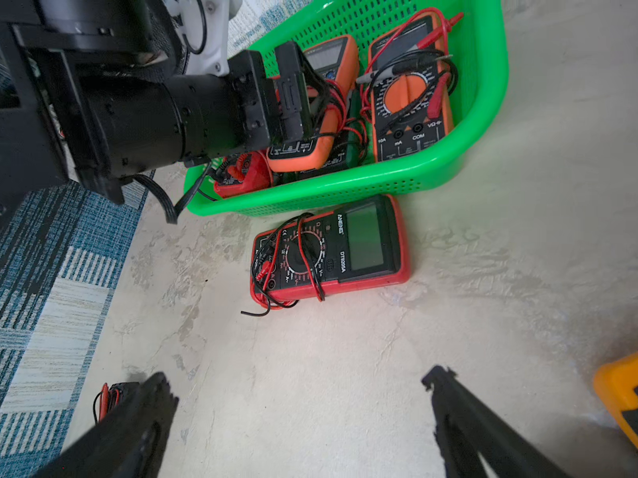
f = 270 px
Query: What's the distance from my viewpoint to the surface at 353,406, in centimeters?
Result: 26.1
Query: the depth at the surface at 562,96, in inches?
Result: 10.2
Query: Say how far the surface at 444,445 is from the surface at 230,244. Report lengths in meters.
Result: 0.398
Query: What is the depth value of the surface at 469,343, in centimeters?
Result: 23.3
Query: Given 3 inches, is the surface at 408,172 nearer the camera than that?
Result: no
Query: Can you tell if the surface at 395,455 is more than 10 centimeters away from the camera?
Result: yes
